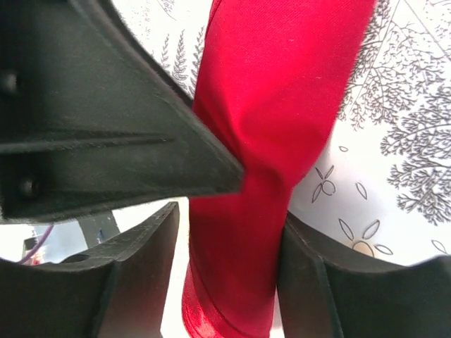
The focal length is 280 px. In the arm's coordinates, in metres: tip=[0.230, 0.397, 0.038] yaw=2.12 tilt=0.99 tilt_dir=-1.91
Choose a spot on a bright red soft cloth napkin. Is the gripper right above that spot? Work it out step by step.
Bright red soft cloth napkin: pixel (277, 63)
Going straight down, the gripper lands at: (248, 200)
Error right in the picture ≈ 0.042 m
Error up in the picture ≈ 0.065 m
Picture right, in the arm's axes = (cos(yaw), sin(yaw)) = (cos(2.12), sin(2.12)) = (-0.522, 0.853)
Picture up, in the arm's axes = (-sin(yaw), cos(yaw)) = (-0.853, -0.522)
Move = error right · picture right + error up · picture up = 0.042 · (-0.522, 0.853) + 0.065 · (-0.853, -0.522) = (-0.077, 0.002) m
Target = tip + move = (0.230, 0.397) + (-0.077, 0.002) = (0.153, 0.399) m
Length of the move = √((-0.077)² + 0.002²) = 0.077 m
Lined up (within 0.02 m)? 0.077 ≥ 0.02, so no
